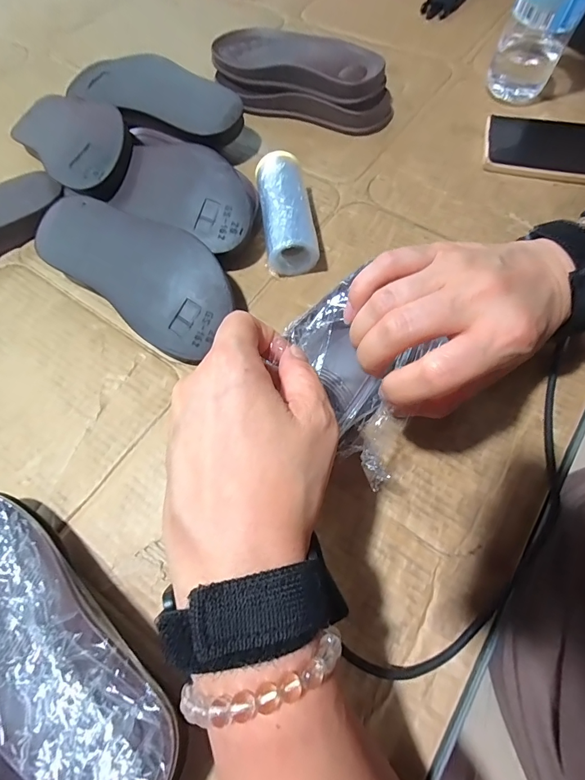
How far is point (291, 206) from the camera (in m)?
0.319
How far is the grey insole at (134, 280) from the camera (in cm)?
32.0
